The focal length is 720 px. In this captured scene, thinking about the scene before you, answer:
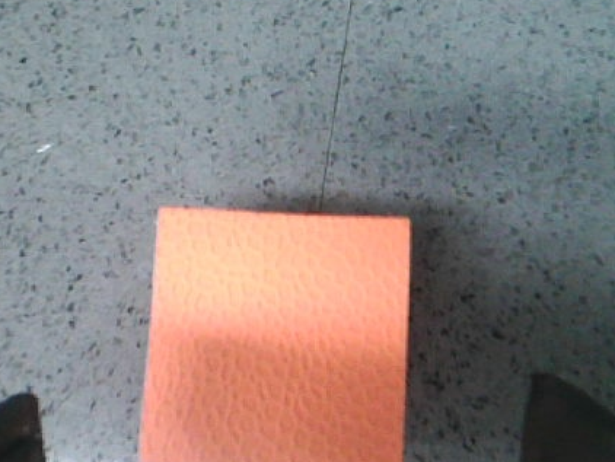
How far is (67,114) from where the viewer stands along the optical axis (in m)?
0.241

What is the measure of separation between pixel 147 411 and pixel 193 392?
0.011 meters

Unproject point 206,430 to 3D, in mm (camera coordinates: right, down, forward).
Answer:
(-23, 46, 163)

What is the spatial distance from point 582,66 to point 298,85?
0.301ft

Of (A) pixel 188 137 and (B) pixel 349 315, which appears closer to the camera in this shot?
(B) pixel 349 315

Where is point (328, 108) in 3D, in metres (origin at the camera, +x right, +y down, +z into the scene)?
(0.007, -0.041, 0.239)

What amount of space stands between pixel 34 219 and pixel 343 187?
4.06 inches

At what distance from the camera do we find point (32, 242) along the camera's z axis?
0.768 feet

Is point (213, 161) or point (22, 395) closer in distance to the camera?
point (22, 395)

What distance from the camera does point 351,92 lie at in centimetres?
24.0

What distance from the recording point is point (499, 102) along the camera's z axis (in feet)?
0.781

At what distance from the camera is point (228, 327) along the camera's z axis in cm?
16.7

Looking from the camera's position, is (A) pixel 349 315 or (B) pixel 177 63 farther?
(B) pixel 177 63

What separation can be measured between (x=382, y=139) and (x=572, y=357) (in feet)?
0.293

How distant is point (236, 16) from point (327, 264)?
0.379ft

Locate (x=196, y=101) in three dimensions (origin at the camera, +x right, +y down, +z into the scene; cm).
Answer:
(-3.8, -4.4, 24.1)

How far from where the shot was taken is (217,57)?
0.244 meters

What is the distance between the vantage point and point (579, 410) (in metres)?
0.101

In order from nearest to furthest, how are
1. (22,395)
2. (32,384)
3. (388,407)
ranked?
1. (22,395)
2. (388,407)
3. (32,384)

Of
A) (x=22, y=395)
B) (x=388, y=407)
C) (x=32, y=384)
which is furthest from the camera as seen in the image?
(x=32, y=384)

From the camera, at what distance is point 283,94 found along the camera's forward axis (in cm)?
24.1

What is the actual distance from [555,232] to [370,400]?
0.327ft

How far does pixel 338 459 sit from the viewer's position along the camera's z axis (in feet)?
0.528
